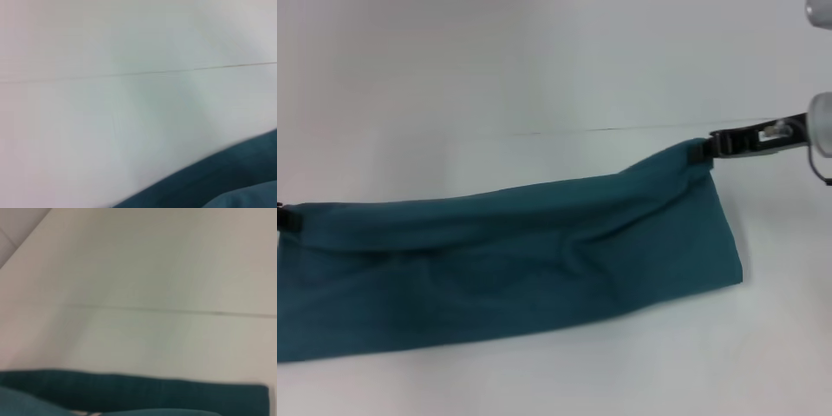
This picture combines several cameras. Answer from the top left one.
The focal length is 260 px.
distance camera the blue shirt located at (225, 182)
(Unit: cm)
31.4 cm.
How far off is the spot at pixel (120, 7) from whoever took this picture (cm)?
47.3 cm.
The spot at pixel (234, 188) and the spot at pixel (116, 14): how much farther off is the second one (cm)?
14.8 cm.
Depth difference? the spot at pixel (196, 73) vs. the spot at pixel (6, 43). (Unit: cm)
5.9 cm.
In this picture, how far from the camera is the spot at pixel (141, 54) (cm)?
41.4 cm.
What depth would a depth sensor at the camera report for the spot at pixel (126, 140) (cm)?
31.7 cm.
